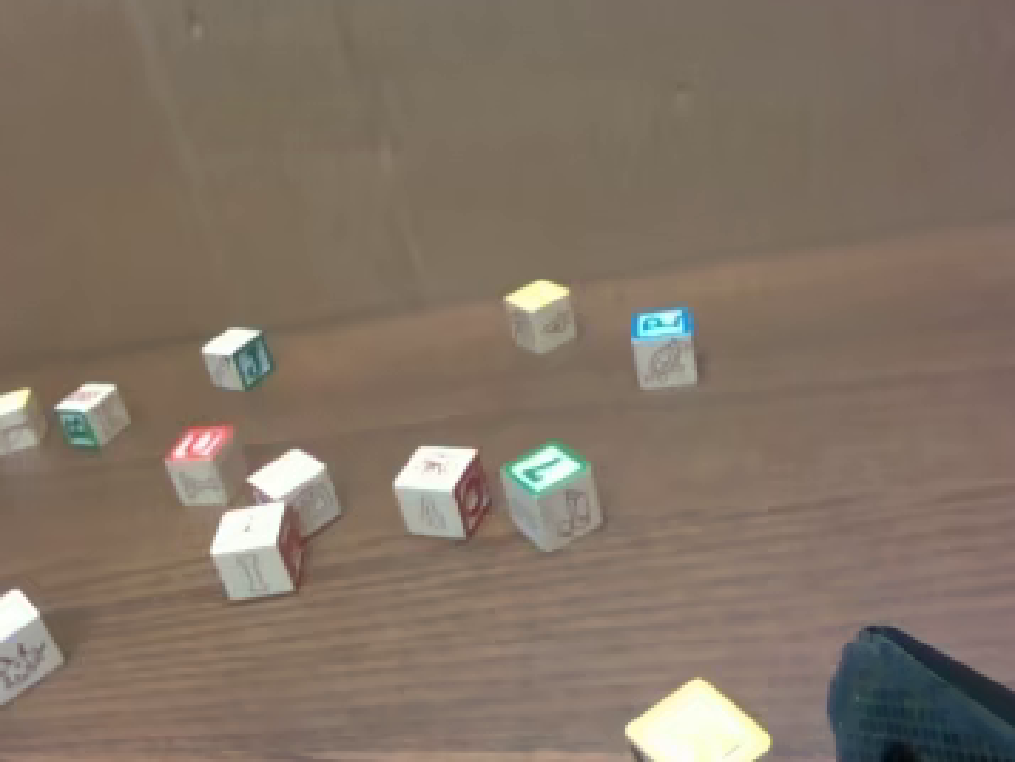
[request] Which of the pale cube @ x=1, y=635 or the green-marked cube @ x=552, y=493 could be slid right, as the camera sees it, without getting any closer to the other?
A) the green-marked cube
B) the pale cube
[reply] A
[request] Which horizontal direction in the camera image points from the pale cube @ x=1, y=635 toward the blue-faced cube @ x=661, y=325: right or left?
A) right
B) left
[reply] A
[request] With y measured upward from the image's bottom edge, which of the blue-faced cube @ x=661, y=325 or the green-marked cube @ x=552, y=493 comes first when sorting by y descending?
A) the blue-faced cube
B) the green-marked cube
[reply] A
